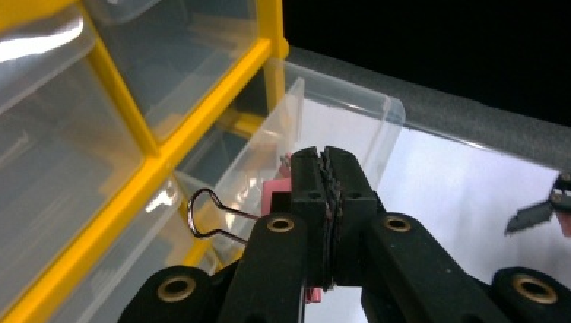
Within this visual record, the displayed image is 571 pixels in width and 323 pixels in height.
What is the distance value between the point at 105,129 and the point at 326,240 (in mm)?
107

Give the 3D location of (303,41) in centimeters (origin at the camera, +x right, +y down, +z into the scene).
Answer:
(7.5, -51.7, 137.0)

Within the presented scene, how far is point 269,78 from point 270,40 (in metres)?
0.030

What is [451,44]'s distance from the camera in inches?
43.10

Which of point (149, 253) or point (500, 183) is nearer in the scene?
point (149, 253)

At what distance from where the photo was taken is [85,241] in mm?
138

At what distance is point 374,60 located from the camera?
1281 millimetres

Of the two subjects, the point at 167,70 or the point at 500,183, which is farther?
the point at 500,183

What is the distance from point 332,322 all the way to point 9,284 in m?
0.266

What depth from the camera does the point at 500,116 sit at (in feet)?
3.885

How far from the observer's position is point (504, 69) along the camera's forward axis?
107.8cm

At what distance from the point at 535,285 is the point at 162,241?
190mm

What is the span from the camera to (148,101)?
0.151m

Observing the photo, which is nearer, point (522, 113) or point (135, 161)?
point (135, 161)

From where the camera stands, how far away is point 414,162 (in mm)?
423

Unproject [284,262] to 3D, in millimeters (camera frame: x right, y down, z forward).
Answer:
(0, 19, 61)

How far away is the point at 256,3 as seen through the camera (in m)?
0.213
